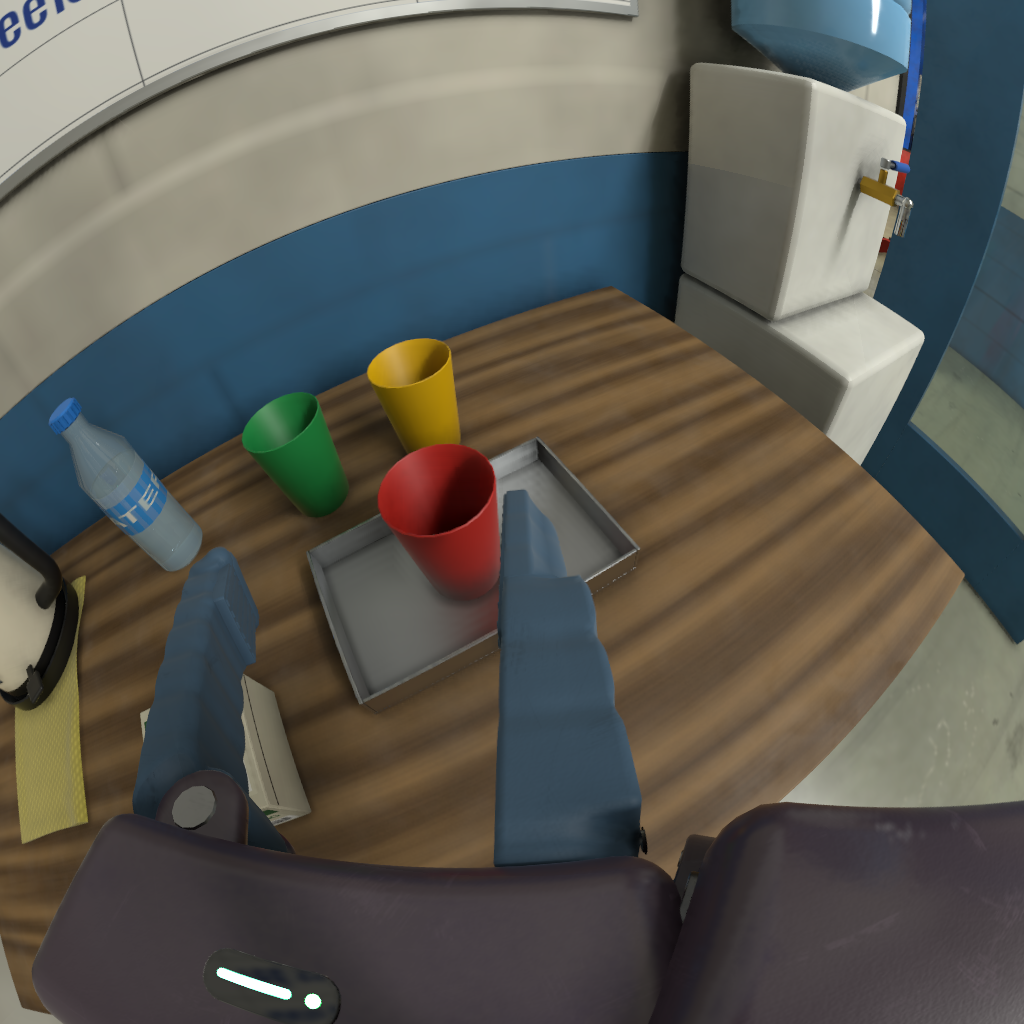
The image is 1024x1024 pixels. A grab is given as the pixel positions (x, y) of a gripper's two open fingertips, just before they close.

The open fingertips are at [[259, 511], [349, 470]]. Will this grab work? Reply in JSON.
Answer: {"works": false, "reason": "misses"}

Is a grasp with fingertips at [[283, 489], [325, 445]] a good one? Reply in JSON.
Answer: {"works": false, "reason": "finger_hits_object"}

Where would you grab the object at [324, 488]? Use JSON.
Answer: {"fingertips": [[266, 487], [341, 429]]}

